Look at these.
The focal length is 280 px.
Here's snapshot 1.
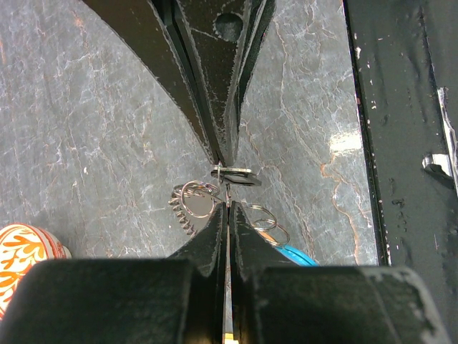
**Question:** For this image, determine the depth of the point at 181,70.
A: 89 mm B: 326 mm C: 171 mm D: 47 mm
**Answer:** A

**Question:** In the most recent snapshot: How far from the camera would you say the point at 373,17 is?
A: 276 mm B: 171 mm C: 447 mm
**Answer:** A

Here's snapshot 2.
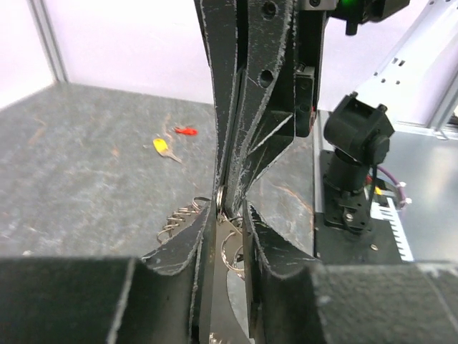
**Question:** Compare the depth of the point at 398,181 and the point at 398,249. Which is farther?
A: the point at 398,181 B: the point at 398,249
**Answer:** A

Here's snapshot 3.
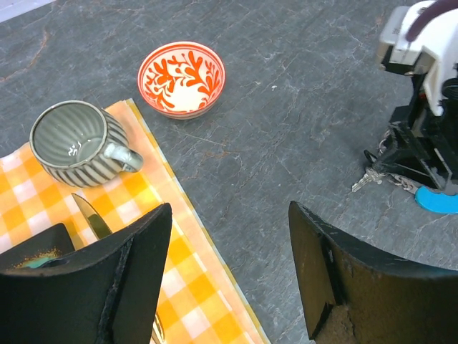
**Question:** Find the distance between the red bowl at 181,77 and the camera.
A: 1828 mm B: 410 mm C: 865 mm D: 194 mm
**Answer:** B

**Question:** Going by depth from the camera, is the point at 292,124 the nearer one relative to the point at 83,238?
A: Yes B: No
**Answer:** B

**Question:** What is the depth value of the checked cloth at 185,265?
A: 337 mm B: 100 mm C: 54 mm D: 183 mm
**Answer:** A

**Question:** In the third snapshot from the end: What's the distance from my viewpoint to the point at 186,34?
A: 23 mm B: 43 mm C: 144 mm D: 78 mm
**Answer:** D

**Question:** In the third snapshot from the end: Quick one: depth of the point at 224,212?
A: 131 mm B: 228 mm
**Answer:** A

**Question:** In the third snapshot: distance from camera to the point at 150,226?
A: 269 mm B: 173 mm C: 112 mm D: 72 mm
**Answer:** C

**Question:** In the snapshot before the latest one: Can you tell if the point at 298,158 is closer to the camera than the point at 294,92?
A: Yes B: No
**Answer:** B

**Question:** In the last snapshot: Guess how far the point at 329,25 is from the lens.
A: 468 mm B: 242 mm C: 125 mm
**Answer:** A

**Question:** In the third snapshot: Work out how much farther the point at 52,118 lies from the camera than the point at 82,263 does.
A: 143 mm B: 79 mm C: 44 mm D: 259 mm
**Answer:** D

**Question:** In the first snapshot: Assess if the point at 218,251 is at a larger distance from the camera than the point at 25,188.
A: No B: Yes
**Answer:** A

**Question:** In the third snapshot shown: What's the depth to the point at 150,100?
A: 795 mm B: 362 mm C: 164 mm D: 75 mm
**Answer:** B

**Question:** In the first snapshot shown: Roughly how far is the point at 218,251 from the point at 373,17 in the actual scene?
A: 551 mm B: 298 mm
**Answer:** B

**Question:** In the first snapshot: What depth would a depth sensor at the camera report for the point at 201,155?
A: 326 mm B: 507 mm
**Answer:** A

